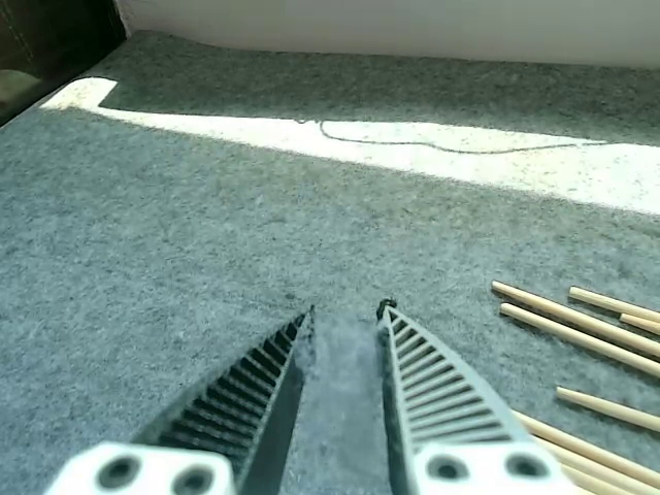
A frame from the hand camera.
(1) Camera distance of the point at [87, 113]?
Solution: approximately 0.440 m
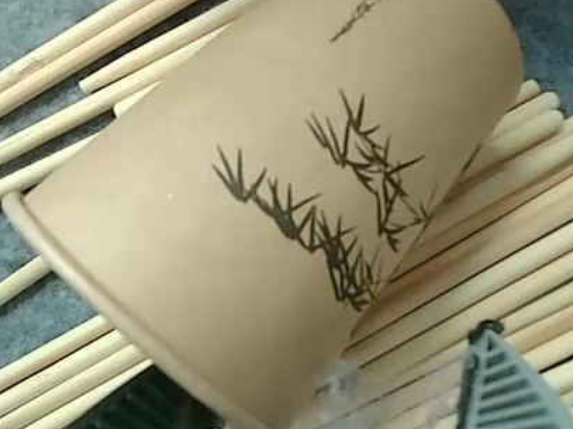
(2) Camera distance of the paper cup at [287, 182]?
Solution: approximately 0.103 m
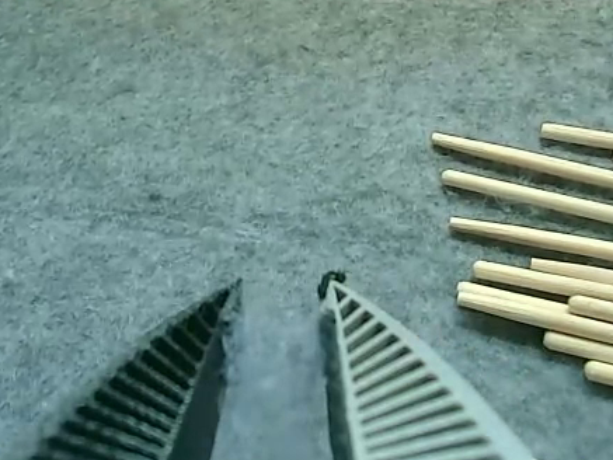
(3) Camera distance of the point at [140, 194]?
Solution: approximately 0.248 m
